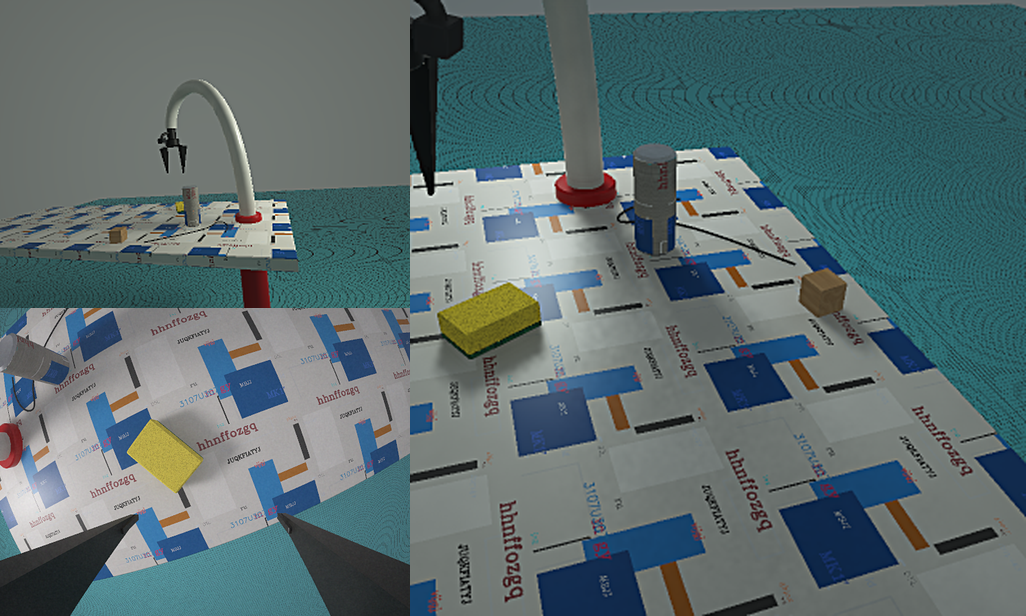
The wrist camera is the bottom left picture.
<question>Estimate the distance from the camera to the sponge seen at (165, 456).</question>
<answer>About 27.9 cm.</answer>
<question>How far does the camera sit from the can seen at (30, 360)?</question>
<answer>About 20.5 cm.</answer>
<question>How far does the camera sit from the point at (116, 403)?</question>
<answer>About 30.4 cm.</answer>
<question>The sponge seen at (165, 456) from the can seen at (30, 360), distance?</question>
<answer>About 23.7 cm.</answer>
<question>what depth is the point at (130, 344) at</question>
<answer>About 29.3 cm.</answer>
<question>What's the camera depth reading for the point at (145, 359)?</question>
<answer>About 29.5 cm.</answer>
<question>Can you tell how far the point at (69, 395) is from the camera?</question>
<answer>About 30.6 cm.</answer>
